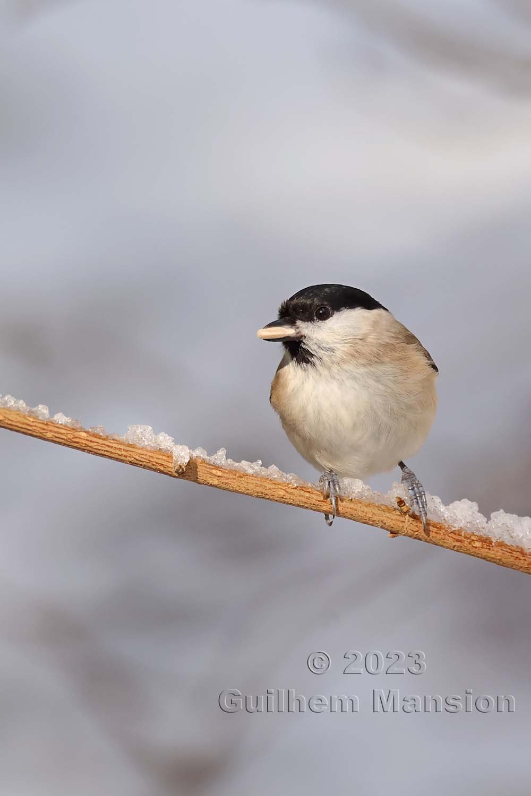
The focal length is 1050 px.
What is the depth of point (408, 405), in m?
0.307
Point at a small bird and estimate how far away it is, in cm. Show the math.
Pixel: (352, 387)
Endpoints: (311, 286), (426, 528)
Size in the image = sqrt((426 - 311)^2 + (528 - 286)^2) = 268 px
True size: about 7.8 cm
Depth = focal length * true size / size in the image = 1050 * 7.8 / 268 = 30.6 cm
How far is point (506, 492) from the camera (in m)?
0.345
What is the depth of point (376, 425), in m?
0.302
